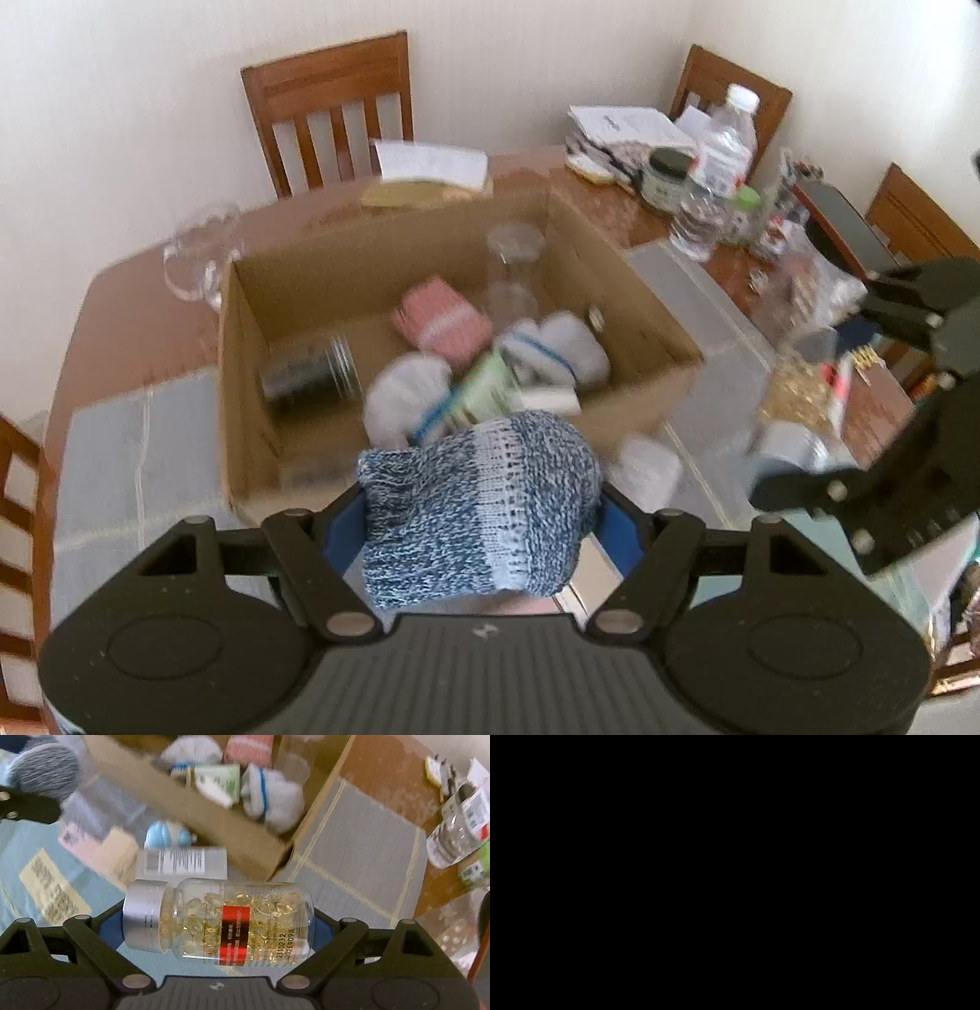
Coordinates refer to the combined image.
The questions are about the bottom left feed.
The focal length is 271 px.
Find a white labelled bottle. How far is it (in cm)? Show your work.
Location: (183, 862)
Endpoints: (134, 866), (227, 862)
Size in pixels = √((227 − 134)² + (866 − 862)²) = 93 px
Physical size ≈ 8.3 cm
Distance from the camera = focal length × physical size / size in pixels = 271 × 8.3 / 93 = 24.2 cm
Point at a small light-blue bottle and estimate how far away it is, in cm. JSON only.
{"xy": [168, 835], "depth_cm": 27.0}
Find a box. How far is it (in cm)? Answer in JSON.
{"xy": [118, 763], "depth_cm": 28.7}
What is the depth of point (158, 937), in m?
0.104
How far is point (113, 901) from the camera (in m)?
0.277
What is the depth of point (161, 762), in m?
0.331
